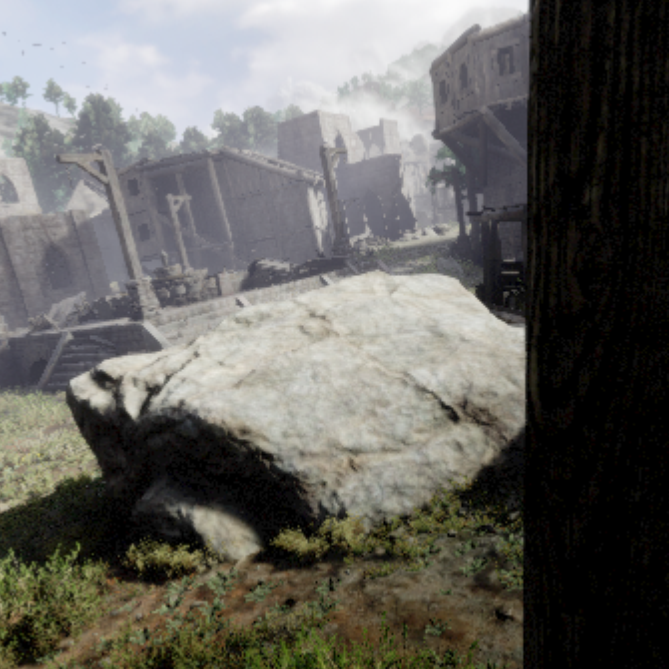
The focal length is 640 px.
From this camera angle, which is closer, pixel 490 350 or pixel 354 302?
pixel 490 350

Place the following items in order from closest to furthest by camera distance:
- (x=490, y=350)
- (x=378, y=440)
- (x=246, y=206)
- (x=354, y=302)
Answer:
(x=378, y=440) → (x=490, y=350) → (x=354, y=302) → (x=246, y=206)

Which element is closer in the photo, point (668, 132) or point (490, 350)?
point (668, 132)

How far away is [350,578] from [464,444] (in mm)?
2245

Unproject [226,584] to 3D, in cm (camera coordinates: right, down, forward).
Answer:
(-99, 230, 564)

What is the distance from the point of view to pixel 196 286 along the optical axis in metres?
23.5

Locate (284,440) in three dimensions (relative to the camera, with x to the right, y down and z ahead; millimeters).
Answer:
(-520, 1120, 6568)

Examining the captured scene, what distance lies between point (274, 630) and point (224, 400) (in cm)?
261

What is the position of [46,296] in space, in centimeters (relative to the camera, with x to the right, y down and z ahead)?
(-1901, -229, 4326)

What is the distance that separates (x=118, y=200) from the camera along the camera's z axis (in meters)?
18.8

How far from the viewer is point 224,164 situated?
143ft

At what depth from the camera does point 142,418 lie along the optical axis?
22.8 ft

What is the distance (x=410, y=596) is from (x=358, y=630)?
555mm

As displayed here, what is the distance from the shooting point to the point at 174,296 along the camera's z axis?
76.7 ft

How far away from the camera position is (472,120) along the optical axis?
2976 centimetres

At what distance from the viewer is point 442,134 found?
30773 millimetres

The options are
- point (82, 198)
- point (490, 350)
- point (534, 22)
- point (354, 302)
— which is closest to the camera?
point (534, 22)

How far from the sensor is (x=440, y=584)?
5.04 metres

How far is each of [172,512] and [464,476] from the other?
10.2 feet

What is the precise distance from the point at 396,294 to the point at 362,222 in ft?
157

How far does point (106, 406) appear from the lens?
7407 millimetres

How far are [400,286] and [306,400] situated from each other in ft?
10.6
